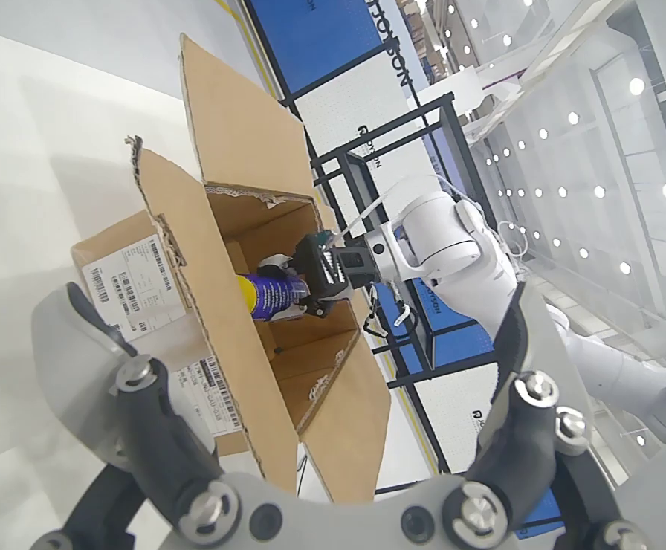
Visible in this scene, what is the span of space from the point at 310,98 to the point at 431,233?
125.50 inches

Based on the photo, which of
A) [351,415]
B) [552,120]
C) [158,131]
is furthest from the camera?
[552,120]

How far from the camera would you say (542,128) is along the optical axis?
5.469m

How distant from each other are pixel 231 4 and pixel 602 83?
444.7 centimetres

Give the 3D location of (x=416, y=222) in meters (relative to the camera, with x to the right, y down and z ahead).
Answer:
(0.107, -0.067, 0.453)

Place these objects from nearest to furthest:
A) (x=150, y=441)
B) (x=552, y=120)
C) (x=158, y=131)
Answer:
(x=150, y=441), (x=158, y=131), (x=552, y=120)

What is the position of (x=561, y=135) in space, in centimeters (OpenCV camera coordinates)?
(347.4, -211.9, 517.2)

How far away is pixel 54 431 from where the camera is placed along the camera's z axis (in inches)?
10.68

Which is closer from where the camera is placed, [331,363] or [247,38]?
[331,363]

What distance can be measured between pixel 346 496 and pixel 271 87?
3.529 m

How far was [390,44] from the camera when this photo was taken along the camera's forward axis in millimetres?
2929

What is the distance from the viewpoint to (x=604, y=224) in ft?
16.669

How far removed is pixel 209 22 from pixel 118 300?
2.887 meters

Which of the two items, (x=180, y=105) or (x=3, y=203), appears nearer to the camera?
(x=3, y=203)

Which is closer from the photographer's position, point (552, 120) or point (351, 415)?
point (351, 415)

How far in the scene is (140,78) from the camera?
1594mm

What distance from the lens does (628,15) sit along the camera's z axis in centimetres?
376.7

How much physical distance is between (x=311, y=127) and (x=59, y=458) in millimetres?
3368

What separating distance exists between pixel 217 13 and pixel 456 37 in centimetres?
434.7

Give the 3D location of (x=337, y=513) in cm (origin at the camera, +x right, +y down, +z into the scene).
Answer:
(0.1, 4.1, 6.1)

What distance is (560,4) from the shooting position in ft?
12.926

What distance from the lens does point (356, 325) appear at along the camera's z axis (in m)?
0.587

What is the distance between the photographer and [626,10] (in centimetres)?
374.2
